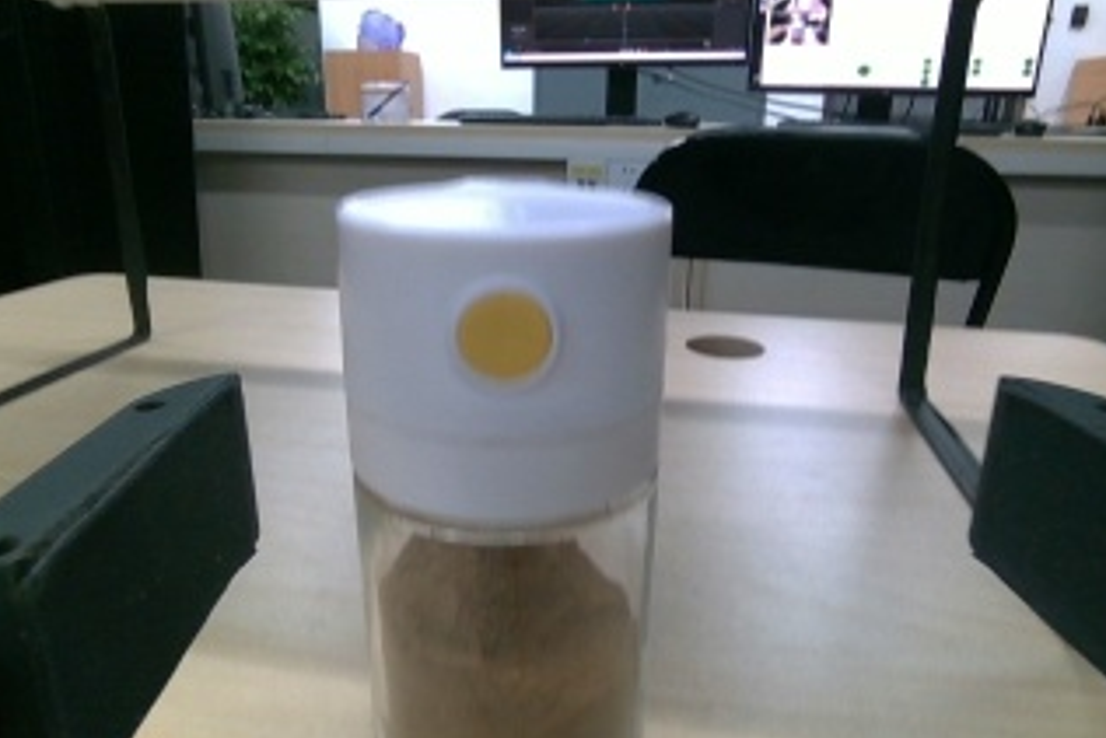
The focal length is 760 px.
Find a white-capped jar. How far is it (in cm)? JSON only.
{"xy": [502, 274], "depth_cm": 11.2}
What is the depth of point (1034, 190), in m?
1.431
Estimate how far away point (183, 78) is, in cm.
136.5
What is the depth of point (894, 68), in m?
1.639
